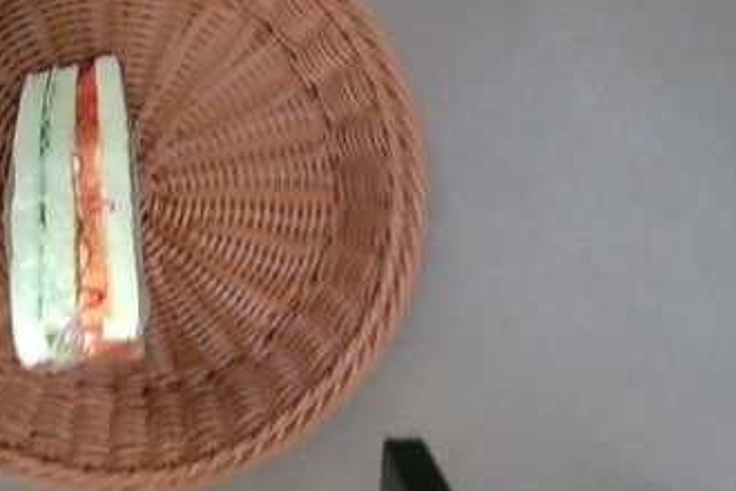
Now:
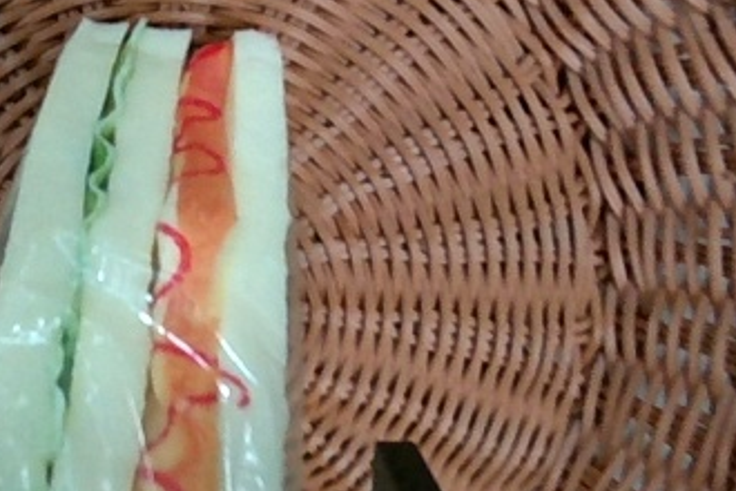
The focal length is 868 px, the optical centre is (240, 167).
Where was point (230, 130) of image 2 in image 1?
[98, 105]
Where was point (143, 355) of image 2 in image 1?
[72, 204]
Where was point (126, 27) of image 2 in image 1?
[47, 73]
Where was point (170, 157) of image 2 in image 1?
[74, 124]
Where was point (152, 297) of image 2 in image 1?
[73, 181]
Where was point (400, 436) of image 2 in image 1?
[249, 231]
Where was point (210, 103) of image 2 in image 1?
[86, 99]
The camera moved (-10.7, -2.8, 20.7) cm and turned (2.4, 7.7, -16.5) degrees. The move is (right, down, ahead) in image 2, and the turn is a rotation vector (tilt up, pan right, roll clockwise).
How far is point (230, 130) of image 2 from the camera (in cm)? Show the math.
Same point in image 1: (98, 105)
Lens distortion: small
Corrected for the turn = (98, 105) rotated by (-2.4, -7.7, 16.5) degrees = (-4, 84)
Shift in x = -4 − 230 = -234 px
Pixels from centre = -4 − 240 = -244 px
Depth = (focal length × move right − pixels from centre × move ahead) ÷ shift = (868 × (-10.7) − (-244) × 20.7) ÷ (-234) = (-9287.6 − (-5050.8)) ÷ (-234) = -4236.8 ÷ (-234) = 18.1 cm
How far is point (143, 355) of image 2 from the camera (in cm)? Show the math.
Same point in image 1: (72, 204)
Lens distortion: small
Corrected for the turn = (72, 204) rotated by (-2.4, -7.7, 16.5) degrees = (-61, 174)
Shift in x = -61 − 143 = -204 px
Pixels from centre = -61 − 240 = -301 px
Depth = (focal length × move right − pixels from centre × move ahead) ÷ shift = (868 × (-10.7) − (-301) × 20.7) ÷ (-204) = (-9287.6 − (-6230.7)) ÷ (-204) = -3056.9 ÷ (-204) = 15.0 cm
